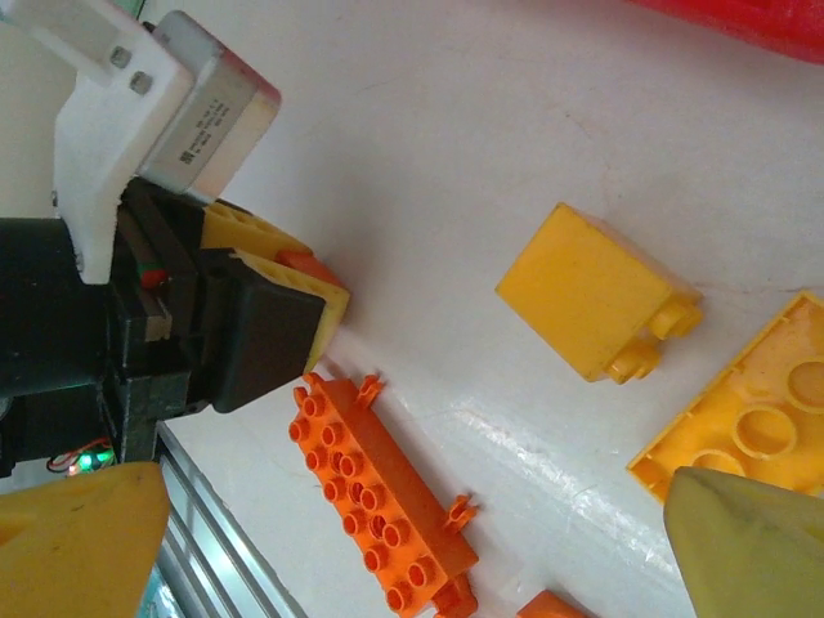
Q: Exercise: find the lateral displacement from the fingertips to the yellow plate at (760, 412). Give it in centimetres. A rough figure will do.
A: It's 8 cm right.
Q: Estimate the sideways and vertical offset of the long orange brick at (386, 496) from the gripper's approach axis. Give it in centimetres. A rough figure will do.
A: The gripper should go 1 cm left and 8 cm down.
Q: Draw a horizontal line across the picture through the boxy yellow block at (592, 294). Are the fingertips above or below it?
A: In the picture, the fingertips are below the boxy yellow block at (592, 294).
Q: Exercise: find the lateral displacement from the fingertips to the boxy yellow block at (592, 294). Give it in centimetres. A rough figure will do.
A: It's 5 cm right.
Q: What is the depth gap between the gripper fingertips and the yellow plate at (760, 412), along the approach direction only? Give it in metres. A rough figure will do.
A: Roughly 0.03 m.
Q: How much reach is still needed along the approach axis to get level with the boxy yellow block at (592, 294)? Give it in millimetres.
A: Close to 50 mm.
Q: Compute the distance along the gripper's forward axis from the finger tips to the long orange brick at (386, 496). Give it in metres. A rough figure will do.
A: I'd say 0.07 m.
